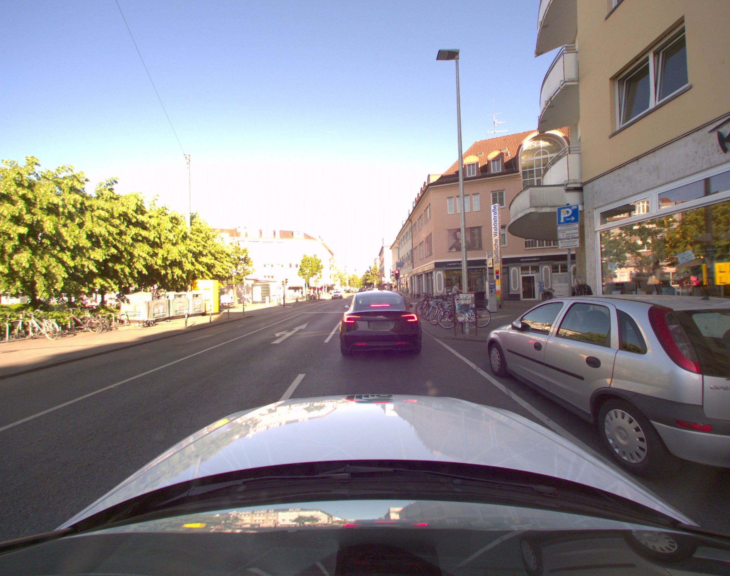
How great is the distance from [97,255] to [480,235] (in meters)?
26.0

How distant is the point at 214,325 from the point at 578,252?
54.2 feet

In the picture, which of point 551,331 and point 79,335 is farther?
point 79,335

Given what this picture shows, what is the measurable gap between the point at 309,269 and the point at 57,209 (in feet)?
106

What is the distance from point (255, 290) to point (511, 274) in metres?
29.5

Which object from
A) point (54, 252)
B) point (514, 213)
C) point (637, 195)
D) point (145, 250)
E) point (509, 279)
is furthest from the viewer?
point (509, 279)

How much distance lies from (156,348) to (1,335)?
6251 mm

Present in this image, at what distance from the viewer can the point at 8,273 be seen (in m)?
9.34

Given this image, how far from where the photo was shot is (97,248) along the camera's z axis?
1304 cm

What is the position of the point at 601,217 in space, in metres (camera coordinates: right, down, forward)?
(6.69, -1.97, 8.02)

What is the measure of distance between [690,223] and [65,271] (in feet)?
83.8

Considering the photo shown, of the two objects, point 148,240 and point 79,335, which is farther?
point 148,240

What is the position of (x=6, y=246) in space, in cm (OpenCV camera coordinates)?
(-1239, -143, 987)

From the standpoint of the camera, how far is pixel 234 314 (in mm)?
20869

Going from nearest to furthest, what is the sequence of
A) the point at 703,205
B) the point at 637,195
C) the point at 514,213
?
the point at 703,205 < the point at 637,195 < the point at 514,213

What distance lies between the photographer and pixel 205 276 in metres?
20.5

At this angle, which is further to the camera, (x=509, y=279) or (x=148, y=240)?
(x=509, y=279)

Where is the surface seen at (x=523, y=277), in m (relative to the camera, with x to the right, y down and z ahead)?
(16.09, -1.10, 28.79)

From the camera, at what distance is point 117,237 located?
13.7 meters

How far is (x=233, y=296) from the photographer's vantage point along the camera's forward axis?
35.6 meters

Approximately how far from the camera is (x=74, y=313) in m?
12.1

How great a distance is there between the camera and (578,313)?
3086 millimetres

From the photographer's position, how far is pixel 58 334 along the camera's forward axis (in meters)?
10.2
